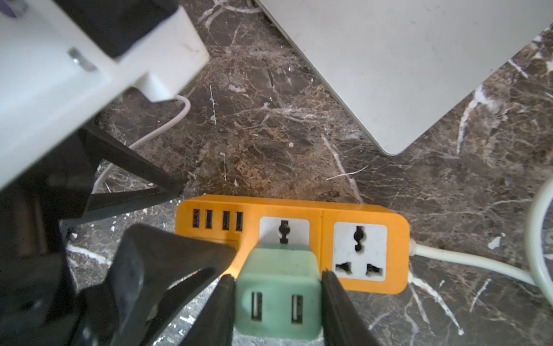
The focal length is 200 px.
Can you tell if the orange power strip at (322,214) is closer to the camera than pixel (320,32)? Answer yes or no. yes
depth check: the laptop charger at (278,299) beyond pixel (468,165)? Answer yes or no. no
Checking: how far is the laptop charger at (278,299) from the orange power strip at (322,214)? Straight-line distance, the laptop charger at (278,299) to the orange power strip at (322,214): 6.1 cm.
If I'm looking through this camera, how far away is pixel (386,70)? In camera coordinates, pixel (386,70) has a depth of 15.6 cm.
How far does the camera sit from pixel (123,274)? In this image, the depth of pixel (123,274) is roughly 6.8 cm.
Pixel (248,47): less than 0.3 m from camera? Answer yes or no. yes
